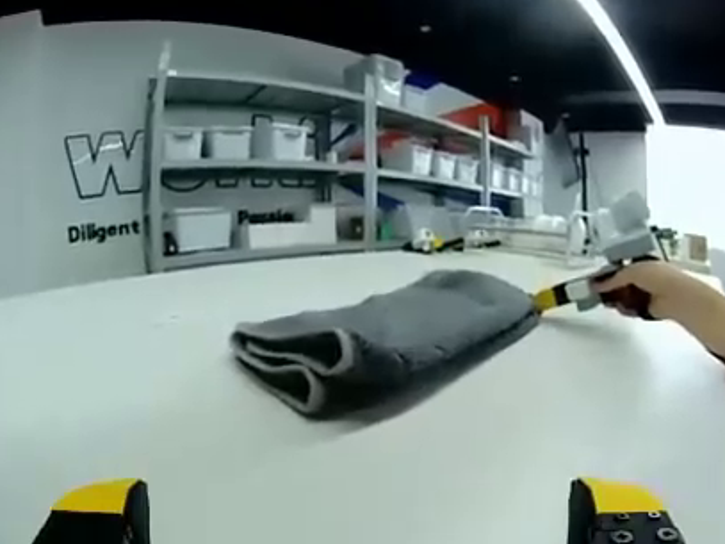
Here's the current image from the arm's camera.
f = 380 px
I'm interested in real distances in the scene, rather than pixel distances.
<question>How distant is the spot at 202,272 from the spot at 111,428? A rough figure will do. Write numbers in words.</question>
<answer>Thirty-four inches.</answer>
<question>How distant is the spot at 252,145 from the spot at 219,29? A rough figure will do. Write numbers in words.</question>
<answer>Forty-nine inches.</answer>
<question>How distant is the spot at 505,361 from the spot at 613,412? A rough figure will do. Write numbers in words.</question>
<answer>Five inches.</answer>
